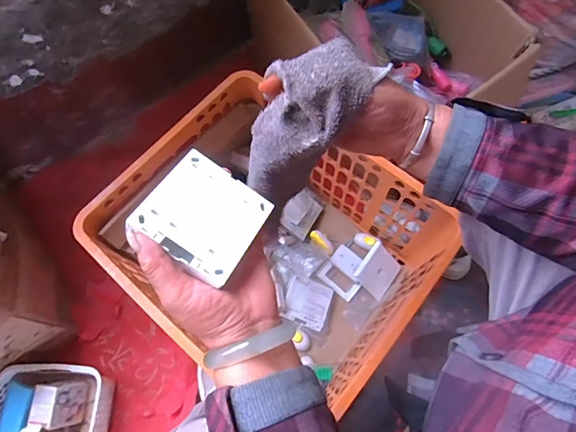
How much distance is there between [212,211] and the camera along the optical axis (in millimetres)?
317

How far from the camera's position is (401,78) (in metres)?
0.76

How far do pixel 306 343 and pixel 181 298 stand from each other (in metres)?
0.52

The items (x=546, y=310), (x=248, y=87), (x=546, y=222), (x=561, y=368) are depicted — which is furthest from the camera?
(x=248, y=87)

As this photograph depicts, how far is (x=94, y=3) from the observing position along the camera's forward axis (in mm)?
732

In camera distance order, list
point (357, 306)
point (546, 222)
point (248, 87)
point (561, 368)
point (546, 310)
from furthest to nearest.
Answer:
1. point (357, 306)
2. point (248, 87)
3. point (546, 222)
4. point (546, 310)
5. point (561, 368)

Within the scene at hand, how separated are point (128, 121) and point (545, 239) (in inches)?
37.10

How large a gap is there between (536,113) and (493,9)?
0.927 ft

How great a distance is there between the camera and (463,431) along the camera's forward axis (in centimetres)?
25.7

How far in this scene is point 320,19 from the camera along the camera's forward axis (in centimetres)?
82.7

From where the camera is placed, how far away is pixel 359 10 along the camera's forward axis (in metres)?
0.74

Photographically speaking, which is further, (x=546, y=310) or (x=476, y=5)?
(x=476, y=5)

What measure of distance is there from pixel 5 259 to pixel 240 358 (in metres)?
0.53

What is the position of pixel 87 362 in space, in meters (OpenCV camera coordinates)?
(-0.397, 0.289, 0.791)

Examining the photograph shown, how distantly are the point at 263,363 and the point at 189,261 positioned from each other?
0.09 m

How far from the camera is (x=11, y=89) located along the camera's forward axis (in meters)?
0.75

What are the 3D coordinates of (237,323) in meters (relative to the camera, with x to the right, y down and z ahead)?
(-0.037, 0.079, 0.295)

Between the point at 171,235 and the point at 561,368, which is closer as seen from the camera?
the point at 561,368

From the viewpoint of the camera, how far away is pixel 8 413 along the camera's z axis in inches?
27.97

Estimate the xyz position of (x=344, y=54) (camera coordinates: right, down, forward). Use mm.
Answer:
(48, -139, 326)

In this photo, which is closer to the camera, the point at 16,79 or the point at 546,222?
the point at 546,222

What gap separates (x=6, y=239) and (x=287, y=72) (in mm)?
575

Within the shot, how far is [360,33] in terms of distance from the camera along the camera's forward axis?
0.77m
